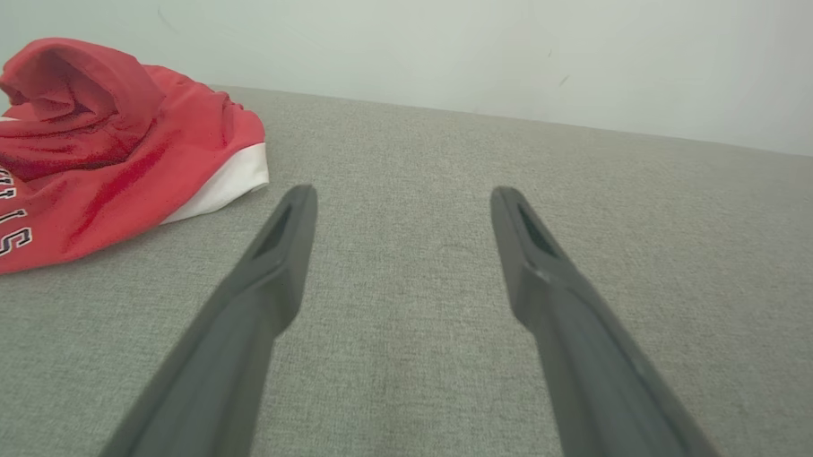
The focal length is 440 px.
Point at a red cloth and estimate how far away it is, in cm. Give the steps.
Location: (54, 182)
Edges: (10, 60), (144, 230)
Span in the image = √((144 − 10)² + (230 − 60)²) = 216 px
Real span ≈ 10.4 cm
Depth = focal length × real span / span in the image = 440 × 10.4 / 216 = 21.2 cm
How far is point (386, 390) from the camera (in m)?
0.20
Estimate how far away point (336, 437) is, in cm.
18.0
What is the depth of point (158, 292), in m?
0.23
